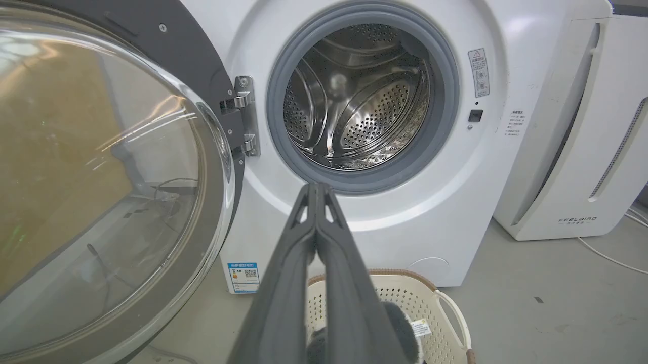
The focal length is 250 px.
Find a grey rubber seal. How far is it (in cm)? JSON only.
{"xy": [374, 180], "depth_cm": 51.1}
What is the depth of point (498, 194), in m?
0.505
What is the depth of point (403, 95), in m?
0.799
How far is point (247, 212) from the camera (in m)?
0.503
